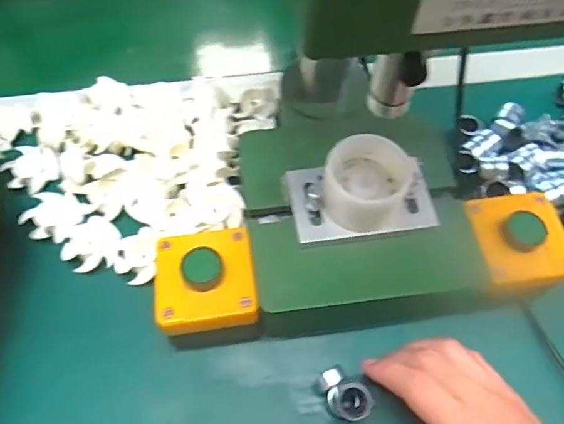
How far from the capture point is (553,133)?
0.451 m

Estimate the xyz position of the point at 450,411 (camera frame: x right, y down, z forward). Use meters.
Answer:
(0.098, 0.115, 0.281)

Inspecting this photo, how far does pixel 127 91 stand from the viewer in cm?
47.6

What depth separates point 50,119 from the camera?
17.51 inches

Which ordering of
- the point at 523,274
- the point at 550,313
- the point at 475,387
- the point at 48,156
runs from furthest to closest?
1. the point at 48,156
2. the point at 550,313
3. the point at 523,274
4. the point at 475,387

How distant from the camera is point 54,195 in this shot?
41.3 cm

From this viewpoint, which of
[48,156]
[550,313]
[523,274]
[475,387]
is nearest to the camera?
[475,387]

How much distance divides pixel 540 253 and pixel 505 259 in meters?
0.025

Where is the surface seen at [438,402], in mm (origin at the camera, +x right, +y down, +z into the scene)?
(92, 112, 284)

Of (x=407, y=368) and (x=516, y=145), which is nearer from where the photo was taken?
(x=407, y=368)

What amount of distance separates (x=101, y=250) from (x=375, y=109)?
0.250m

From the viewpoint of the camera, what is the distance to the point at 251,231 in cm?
35.5

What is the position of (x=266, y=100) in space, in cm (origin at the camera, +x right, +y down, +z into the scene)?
(-1.5, -10.8, 46.7)

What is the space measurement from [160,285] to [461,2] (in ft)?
0.840

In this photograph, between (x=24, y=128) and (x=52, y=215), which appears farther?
(x=24, y=128)

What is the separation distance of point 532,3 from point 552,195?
11.43 inches

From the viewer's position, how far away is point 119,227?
0.403 metres

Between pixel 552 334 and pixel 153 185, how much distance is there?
337 millimetres

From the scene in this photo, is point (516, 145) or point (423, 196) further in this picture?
point (516, 145)

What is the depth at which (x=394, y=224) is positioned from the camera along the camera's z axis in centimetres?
34.1

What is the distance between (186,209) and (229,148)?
0.210 feet

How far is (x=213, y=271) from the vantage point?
0.331m

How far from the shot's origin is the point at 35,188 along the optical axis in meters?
0.422
